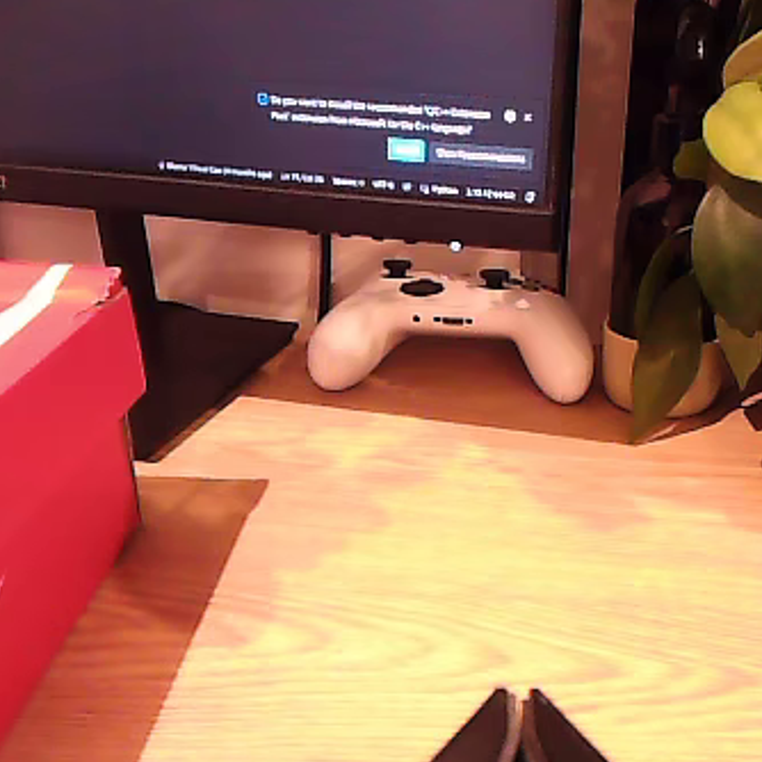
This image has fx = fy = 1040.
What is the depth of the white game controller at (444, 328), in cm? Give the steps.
Real size ~ 14.8 cm
Edges: (319, 322), (588, 337)
Apparent size = sqrt((588 - 319)**2 + (337 - 322)**2) = 269 px
Distance from the camera = focal length * real size / apparent size = 1040 * 14.8 / 269 = 57.2 cm
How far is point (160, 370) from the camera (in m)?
0.580
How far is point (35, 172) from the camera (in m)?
0.478
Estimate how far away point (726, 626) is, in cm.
39.3
